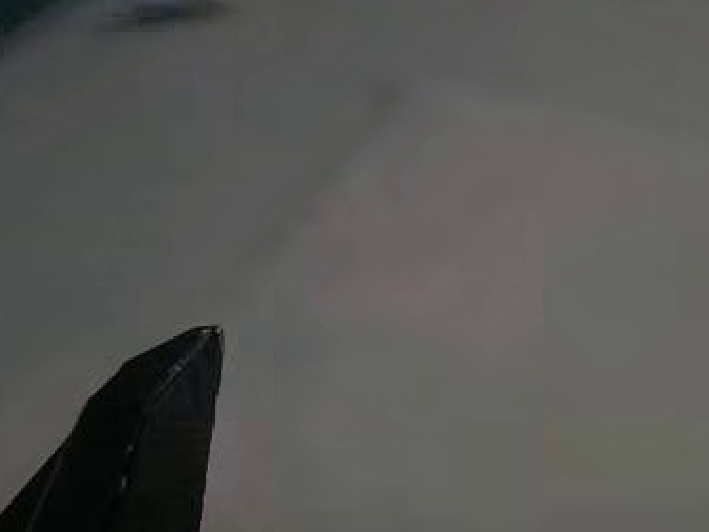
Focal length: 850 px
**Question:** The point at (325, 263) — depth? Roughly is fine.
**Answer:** About 43 cm.

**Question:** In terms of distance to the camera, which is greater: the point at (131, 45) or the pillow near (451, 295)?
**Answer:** The point at (131, 45).

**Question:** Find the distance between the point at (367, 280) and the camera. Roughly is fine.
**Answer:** About 42 cm.

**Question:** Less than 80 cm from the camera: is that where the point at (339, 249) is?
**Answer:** Yes.

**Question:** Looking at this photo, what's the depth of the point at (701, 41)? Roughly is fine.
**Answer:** About 80 cm.

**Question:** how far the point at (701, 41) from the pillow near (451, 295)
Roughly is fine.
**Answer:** About 55 cm.

